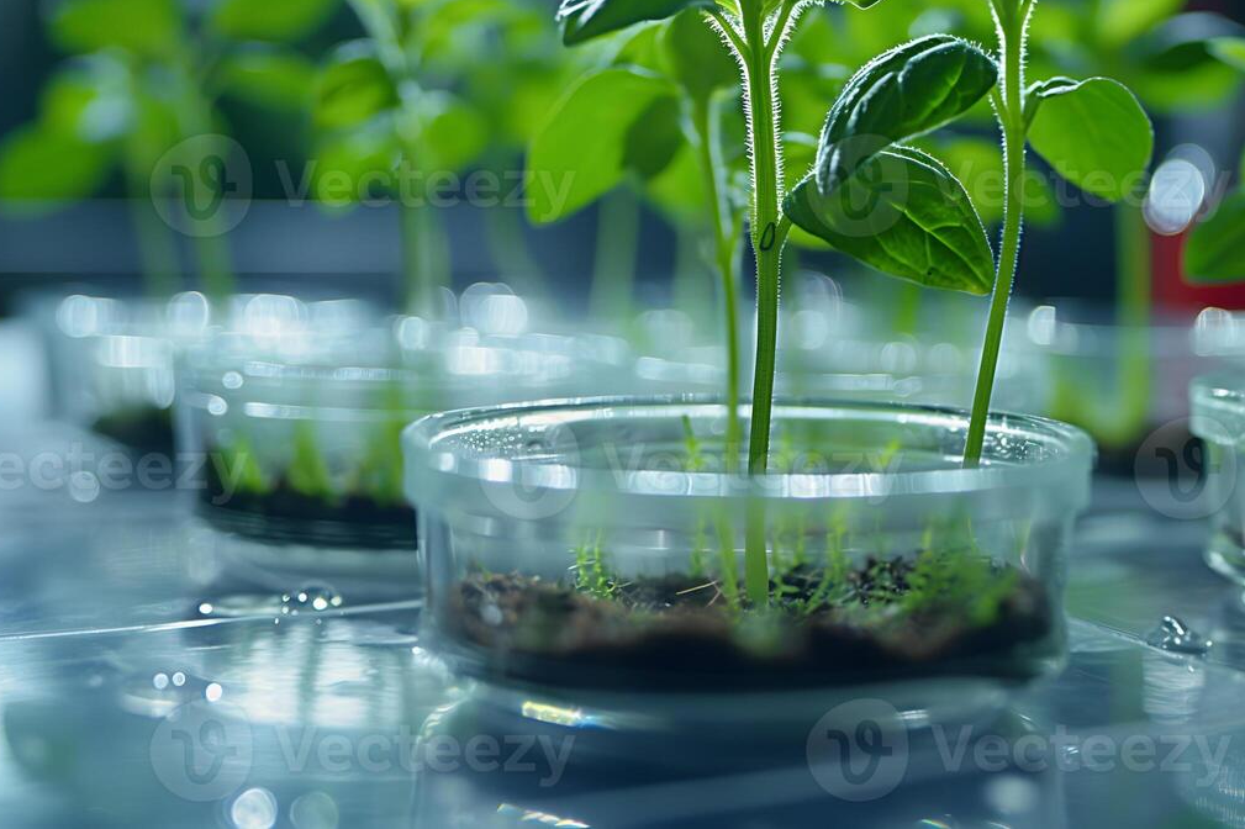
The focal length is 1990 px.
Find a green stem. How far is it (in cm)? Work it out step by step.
Position in the image: (765, 273)
Edges: (761, 14), (761, 601)
Size in the image = 601 - 14 = 587 px
True size ≈ 7.8 cm
Depth = focal length × true size / size in the image = 1990 × 7.8 / 587 = 26.4 cm
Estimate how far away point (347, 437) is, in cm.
34.1
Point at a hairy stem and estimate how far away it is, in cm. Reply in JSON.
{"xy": [1014, 195], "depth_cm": 26.8}
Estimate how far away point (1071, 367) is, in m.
0.44
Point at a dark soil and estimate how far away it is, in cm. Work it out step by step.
Position in the image: (748, 642)
Edges: (447, 629), (1055, 629)
Size in the image = 1055 - 447 = 608 px
True size ≈ 7.5 cm
Depth = focal length × true size / size in the image = 1990 × 7.5 / 608 = 24.5 cm
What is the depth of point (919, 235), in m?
0.26
